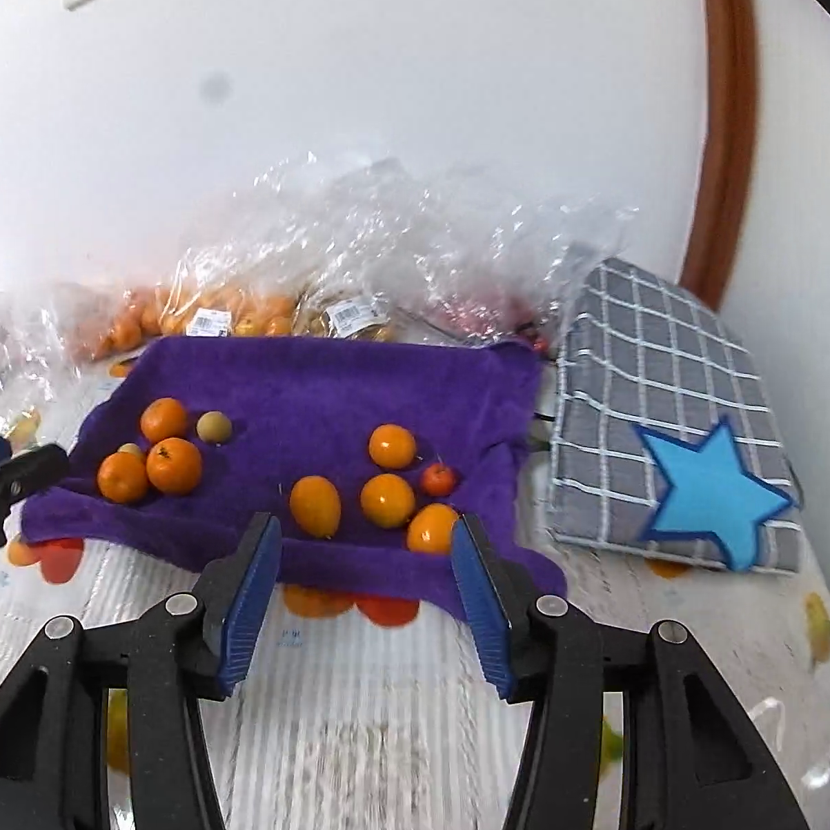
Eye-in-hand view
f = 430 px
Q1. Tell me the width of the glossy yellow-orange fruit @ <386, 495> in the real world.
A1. It's about 35 millimeters across.

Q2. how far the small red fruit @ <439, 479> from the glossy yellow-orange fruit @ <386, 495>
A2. They're about 43 millimeters apart.

